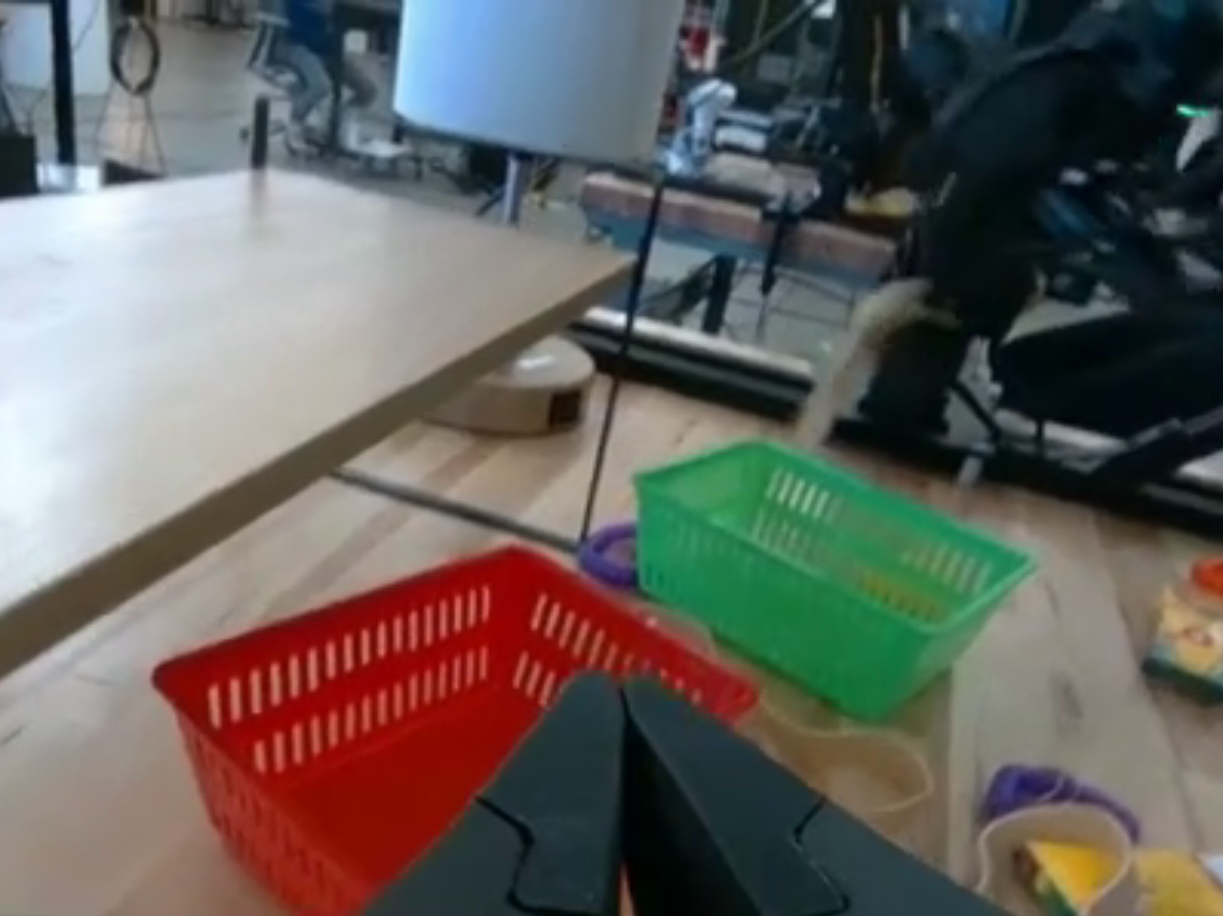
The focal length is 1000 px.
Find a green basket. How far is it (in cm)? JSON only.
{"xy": [809, 600], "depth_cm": 41.1}
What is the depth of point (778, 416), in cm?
72.6
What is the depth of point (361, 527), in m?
0.488
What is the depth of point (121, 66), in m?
3.696
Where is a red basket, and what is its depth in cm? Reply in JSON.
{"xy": [333, 702], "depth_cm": 32.8}
